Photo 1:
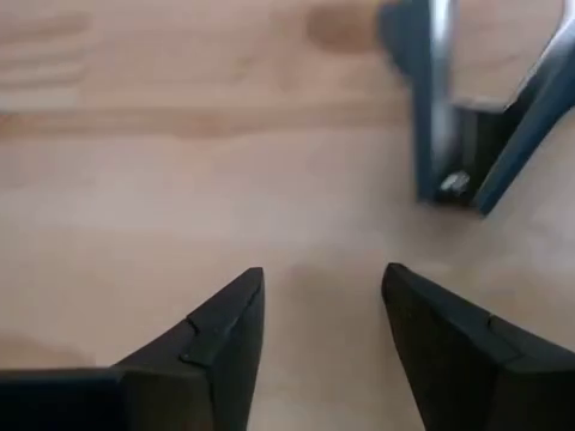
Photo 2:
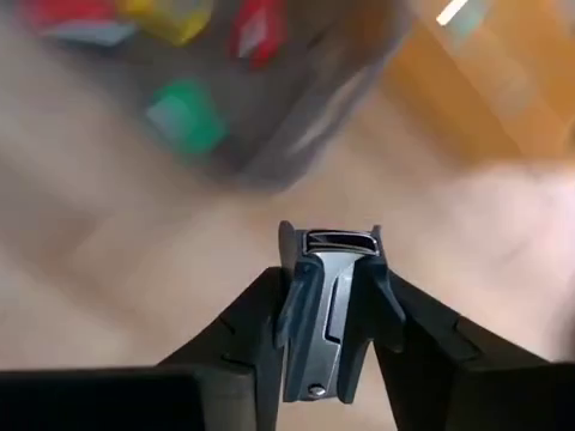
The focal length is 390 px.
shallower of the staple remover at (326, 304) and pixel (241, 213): staple remover at (326, 304)
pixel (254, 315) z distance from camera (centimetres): 8
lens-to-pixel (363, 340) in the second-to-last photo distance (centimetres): 10
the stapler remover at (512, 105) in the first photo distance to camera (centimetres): 8
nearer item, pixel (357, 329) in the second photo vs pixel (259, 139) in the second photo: pixel (357, 329) in the second photo
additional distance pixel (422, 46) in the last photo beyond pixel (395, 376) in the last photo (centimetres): 16
